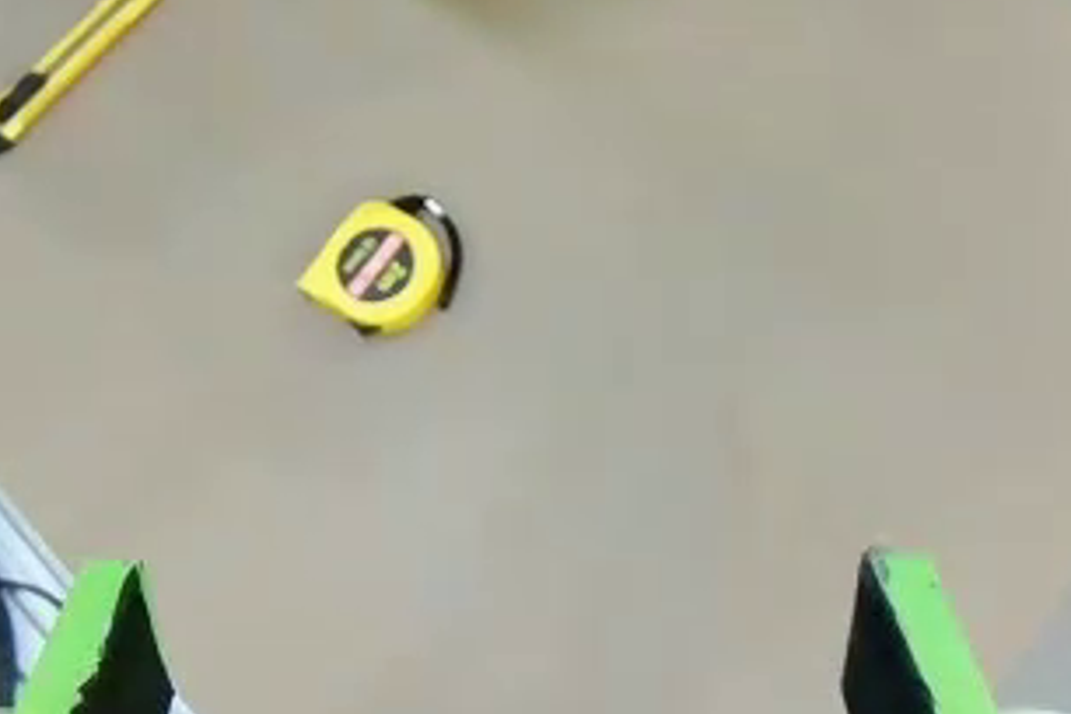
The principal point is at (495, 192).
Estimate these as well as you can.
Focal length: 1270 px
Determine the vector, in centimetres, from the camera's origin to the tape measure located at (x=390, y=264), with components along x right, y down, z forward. -5.0, 3.1, 61.2
